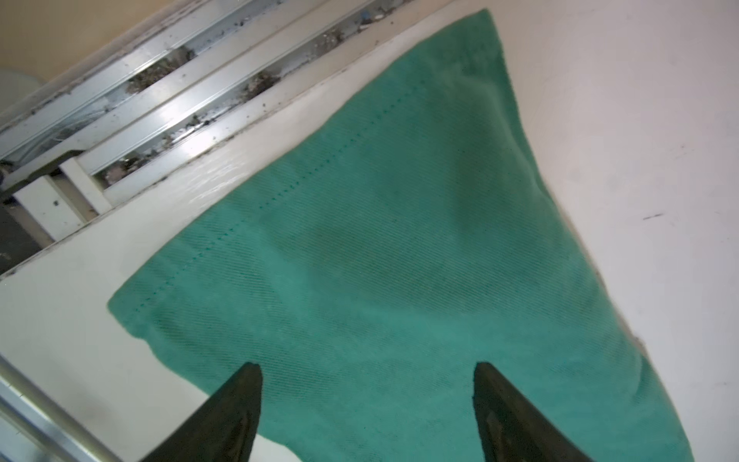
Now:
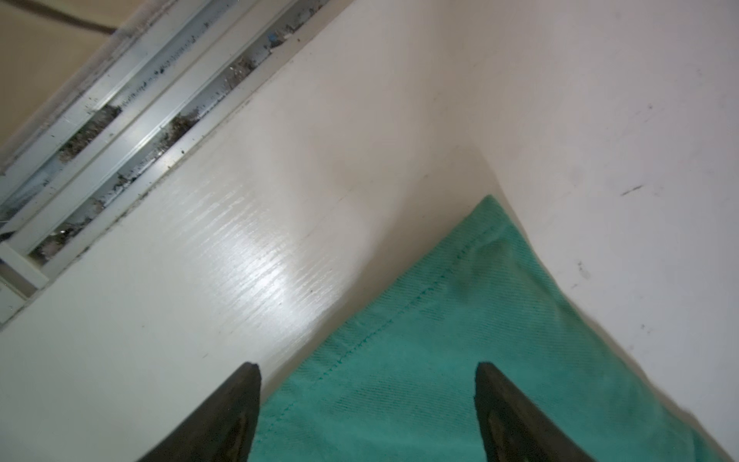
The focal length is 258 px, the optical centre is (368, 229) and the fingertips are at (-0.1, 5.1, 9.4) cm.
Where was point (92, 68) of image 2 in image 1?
[179, 7]
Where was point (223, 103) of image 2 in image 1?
[309, 66]
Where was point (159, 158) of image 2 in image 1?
[236, 106]
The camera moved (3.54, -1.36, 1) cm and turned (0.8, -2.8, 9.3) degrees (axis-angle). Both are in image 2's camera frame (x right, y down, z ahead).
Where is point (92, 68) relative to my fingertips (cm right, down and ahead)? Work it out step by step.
Same point in image 1: (179, 7)
Lens distortion: small
Corrected for the turn = (179, 7) rotated by (-0.8, 2.8, -9.3) degrees = (169, 52)
Shift in x = 169 − 92 = 77 px
Pixels from centre = 169 − 368 = -199 px
Depth = (focal length × move right − pixels from centre × move ahead) / shift = (258 × 3.54 − (-199) × 1) / 77 = (913.32 − (-199)) / 77 = 1112.32 / 77 = 14.4 cm
Right of the camera ≈ -15.5 cm
Down from the camera ≈ -8.5 cm
From the fingertips = (right, down, depth) − fingertips = (-15.5, -8.5, 14.4) − (-0.1, 5.1, 9.4) = (-15.4, -13.6, 5.0) cm
Between the fingers? no
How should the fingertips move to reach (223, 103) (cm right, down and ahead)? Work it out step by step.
Same point in image 1: (309, 66)
Lens distortion: small
Corrected for the turn = (309, 66) rotated by (-0.8, 2.8, -9.3) degrees = (298, 83)
Shift in x = 298 − 223 = 75 px
Pixels from centre = 298 − 368 = -70 px
Depth = (focal length × move right − pixels from centre × move ahead) / shift = (258 × 3.54 − (-70) × 1) / 75 = (913.32 − (-70)) / 75 = 983.32 / 75 = 13.1 cm
Right of the camera ≈ -7.4 cm
Down from the camera ≈ -6.0 cm
From the fingertips = (right, down, depth) − fingertips = (-7.4, -6.0, 13.1) − (-0.1, 5.1, 9.4) = (-7.3, -11.1, 3.7) cm
Between the fingers? no
